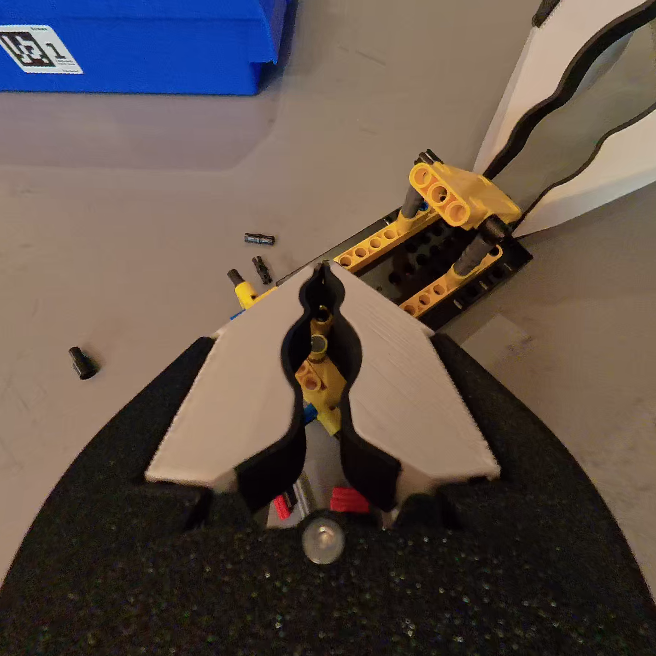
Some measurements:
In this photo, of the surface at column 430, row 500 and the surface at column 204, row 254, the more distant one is the surface at column 204, row 254.
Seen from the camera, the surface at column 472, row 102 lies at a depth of nine inches.
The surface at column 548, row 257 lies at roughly eight inches from the camera.
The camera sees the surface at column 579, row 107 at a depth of nine inches.
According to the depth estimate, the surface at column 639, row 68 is nine inches from the camera.
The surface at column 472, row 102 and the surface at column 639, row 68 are five inches apart.
